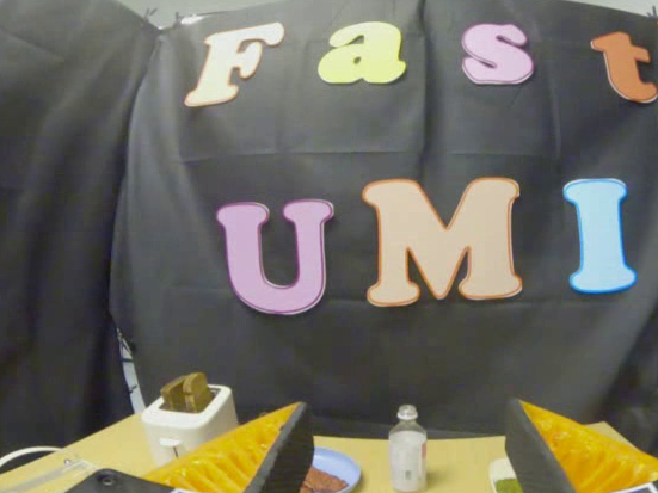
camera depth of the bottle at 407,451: 51.9 centimetres
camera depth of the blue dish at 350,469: 59.9 centimetres
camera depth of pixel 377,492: 54.1 centimetres
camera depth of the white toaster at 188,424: 53.7 centimetres
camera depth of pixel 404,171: 85.9 centimetres
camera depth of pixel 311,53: 94.4 centimetres
